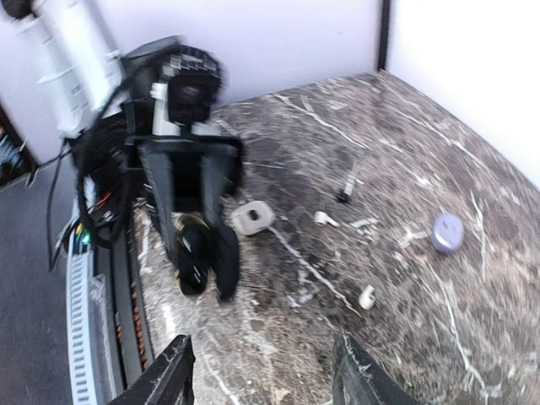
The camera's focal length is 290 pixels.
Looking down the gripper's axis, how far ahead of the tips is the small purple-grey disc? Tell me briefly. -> 221mm or so.
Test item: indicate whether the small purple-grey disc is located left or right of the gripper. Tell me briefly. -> From what I can see, right.
